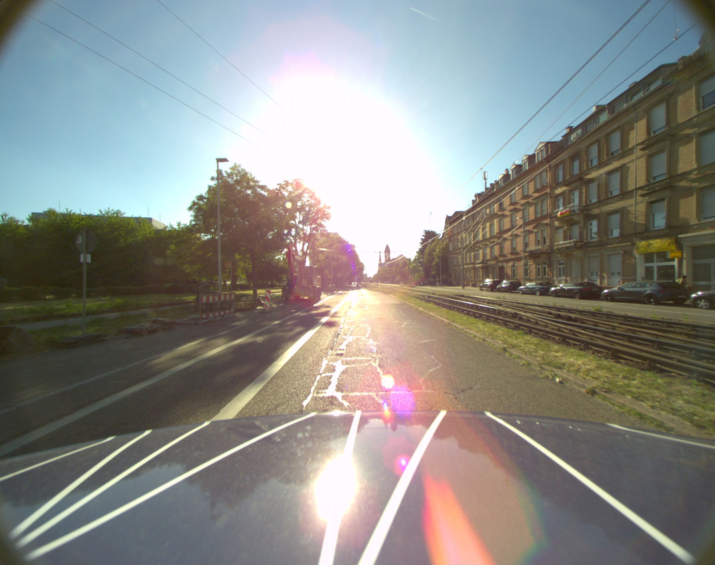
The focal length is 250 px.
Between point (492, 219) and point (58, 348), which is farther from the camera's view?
point (492, 219)

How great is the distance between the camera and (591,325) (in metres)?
8.14

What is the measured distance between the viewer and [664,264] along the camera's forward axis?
1861cm

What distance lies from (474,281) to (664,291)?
35403mm

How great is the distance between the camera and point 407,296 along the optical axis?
75.2 feet

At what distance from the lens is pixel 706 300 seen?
12.7 metres

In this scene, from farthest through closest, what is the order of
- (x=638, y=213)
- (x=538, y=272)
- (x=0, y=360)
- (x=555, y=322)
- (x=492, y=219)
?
1. (x=492, y=219)
2. (x=538, y=272)
3. (x=638, y=213)
4. (x=555, y=322)
5. (x=0, y=360)

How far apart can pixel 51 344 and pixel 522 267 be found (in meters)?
42.0

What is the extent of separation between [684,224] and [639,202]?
3.75 metres

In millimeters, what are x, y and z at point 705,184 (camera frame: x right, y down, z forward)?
(22213, -6432, 16079)

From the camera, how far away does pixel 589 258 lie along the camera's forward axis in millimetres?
24741

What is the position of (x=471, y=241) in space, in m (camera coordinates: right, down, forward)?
(22.79, -8.81, 50.69)

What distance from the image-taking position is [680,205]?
17435 mm

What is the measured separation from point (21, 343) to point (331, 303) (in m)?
16.5

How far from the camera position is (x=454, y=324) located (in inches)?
332

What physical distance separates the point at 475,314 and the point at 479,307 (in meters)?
3.27

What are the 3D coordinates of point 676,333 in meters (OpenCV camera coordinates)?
(8.98, 1.38, 7.11)

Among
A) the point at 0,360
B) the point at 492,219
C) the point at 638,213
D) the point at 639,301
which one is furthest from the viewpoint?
the point at 492,219

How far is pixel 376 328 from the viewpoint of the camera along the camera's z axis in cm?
870

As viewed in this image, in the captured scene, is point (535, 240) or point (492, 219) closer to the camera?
point (535, 240)

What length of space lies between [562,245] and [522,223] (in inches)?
357

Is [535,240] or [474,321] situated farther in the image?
[535,240]

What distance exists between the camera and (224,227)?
1652 centimetres
